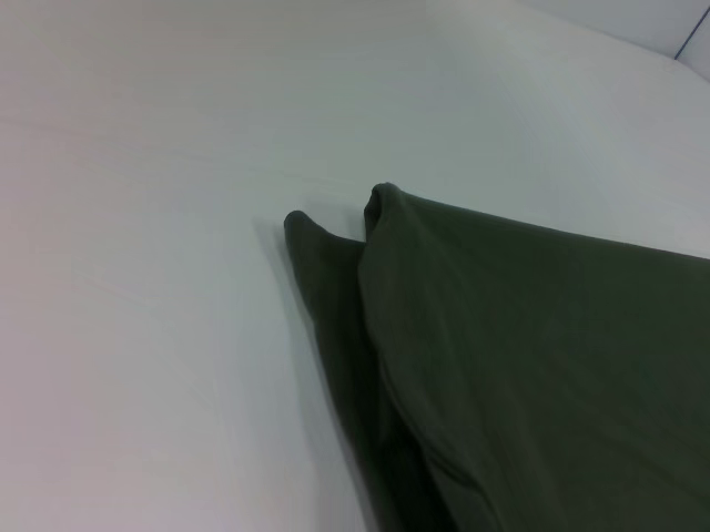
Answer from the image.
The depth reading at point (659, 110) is 82 cm.
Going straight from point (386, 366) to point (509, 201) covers 24 cm.
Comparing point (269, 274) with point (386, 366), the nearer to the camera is point (386, 366).
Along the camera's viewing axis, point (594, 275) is 41 cm out.
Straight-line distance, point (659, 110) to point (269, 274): 69 cm.
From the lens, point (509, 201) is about 46 cm away.
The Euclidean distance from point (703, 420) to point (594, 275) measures 11 cm.
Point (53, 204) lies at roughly 28 cm from the camera.
